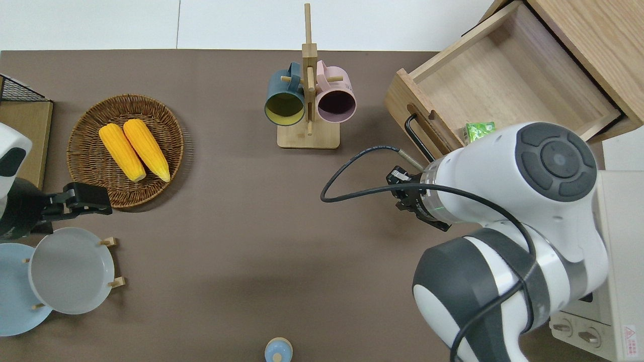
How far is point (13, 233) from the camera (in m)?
0.384
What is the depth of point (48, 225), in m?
0.514
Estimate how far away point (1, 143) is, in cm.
33.9
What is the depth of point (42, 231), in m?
0.499
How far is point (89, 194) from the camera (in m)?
0.447
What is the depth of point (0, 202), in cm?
34.5
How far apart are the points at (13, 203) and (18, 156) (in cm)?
5.6
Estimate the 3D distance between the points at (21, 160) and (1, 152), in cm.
2.0
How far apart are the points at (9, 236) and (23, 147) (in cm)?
11.1
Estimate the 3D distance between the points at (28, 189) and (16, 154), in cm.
6.6
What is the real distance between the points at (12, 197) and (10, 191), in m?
0.007
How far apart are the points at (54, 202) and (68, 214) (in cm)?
2.9
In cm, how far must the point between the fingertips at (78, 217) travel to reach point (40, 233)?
4.9
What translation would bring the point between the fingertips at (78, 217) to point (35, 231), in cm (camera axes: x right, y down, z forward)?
-3.7, 1.6, -3.2
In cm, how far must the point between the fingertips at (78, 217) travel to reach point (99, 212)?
5.5
